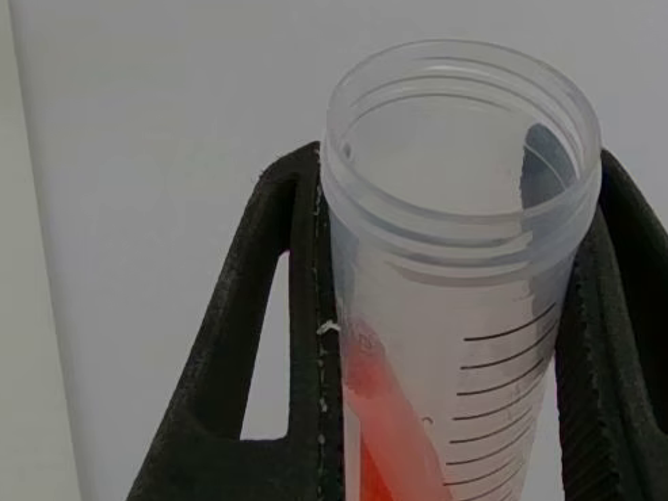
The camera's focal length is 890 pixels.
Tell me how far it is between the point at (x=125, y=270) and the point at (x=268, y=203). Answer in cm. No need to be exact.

The distance is about 29 centimetres.

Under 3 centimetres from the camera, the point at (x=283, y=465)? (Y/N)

N

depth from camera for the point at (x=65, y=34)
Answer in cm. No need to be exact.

About 42 centimetres from the camera.

